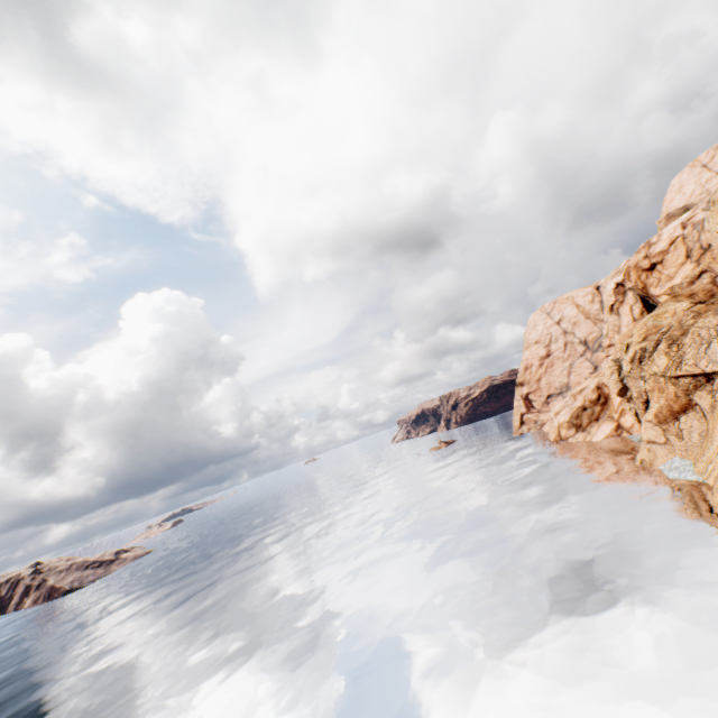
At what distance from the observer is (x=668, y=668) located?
15.7 metres

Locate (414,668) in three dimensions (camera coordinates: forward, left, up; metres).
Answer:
(21.50, -3.33, -18.51)

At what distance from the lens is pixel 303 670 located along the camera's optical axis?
2528cm

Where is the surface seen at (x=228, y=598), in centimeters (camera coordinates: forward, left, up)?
(4609, 1678, -3075)

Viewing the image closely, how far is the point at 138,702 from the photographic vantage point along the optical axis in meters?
29.1

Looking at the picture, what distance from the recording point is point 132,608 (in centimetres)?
5838

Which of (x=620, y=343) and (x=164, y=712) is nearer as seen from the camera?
(x=164, y=712)

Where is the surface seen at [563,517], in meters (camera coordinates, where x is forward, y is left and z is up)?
(33.62, -19.18, -14.87)

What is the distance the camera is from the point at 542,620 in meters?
21.4

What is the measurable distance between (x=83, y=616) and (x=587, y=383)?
102 metres

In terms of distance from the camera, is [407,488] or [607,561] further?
[407,488]

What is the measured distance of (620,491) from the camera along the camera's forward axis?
1359 inches

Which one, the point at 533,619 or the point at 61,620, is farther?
the point at 61,620

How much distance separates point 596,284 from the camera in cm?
7975

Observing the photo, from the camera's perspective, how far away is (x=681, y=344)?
124 ft

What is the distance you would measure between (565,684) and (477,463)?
55.0 meters

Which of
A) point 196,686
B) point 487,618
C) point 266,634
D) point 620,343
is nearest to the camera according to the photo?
point 487,618

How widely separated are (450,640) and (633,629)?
1012cm

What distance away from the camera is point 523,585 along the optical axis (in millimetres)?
25656

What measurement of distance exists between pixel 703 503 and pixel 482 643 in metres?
20.8

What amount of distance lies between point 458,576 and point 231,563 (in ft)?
161

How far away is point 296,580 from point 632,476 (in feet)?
128

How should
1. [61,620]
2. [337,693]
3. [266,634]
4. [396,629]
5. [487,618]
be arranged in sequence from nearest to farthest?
[337,693] < [487,618] < [396,629] < [266,634] < [61,620]
